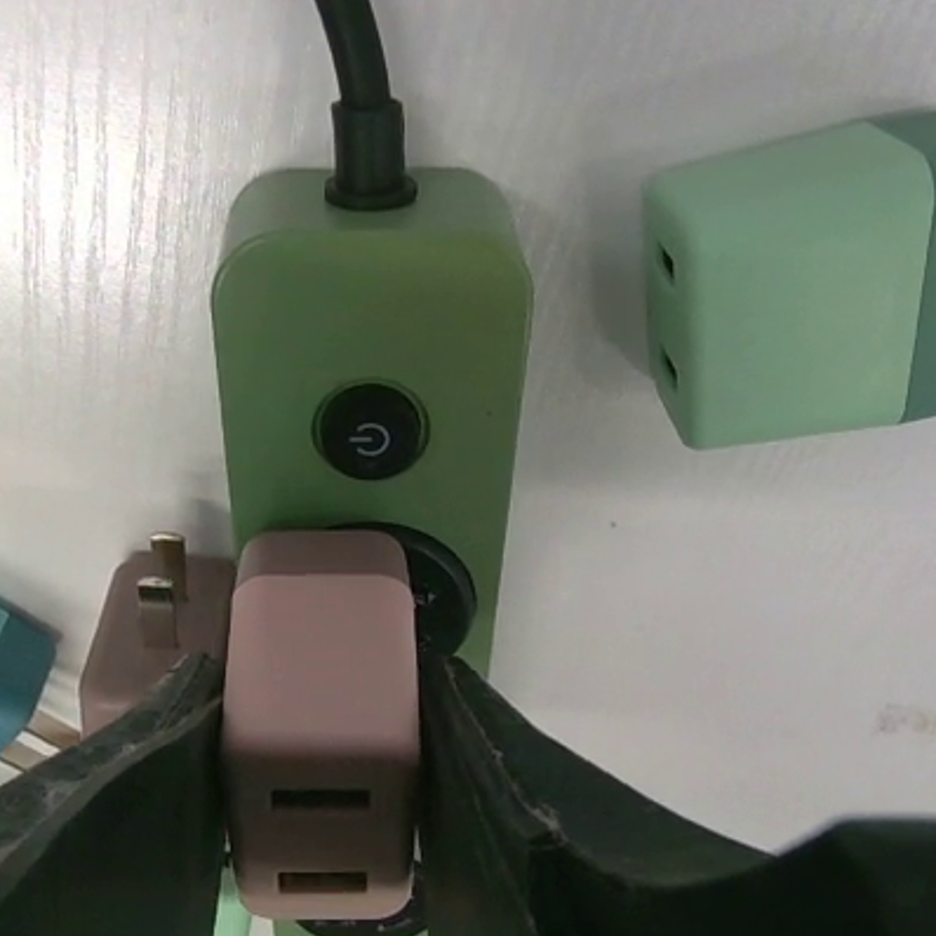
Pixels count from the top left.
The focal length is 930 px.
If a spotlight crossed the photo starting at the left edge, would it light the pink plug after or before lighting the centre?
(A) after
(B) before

B

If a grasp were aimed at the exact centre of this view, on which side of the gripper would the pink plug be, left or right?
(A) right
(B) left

B

